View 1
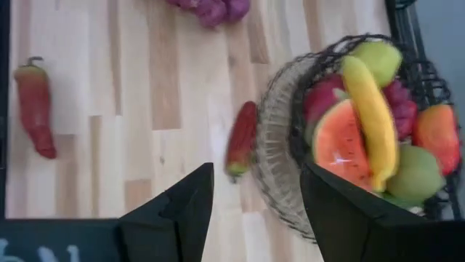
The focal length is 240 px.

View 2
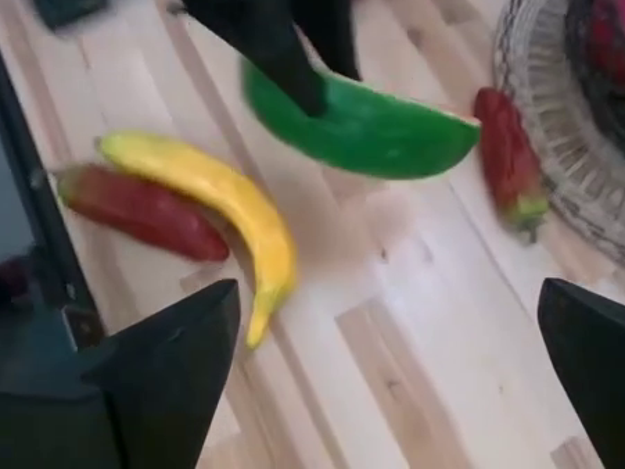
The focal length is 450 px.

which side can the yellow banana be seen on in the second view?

Left.

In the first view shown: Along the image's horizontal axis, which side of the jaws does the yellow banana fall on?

Right.

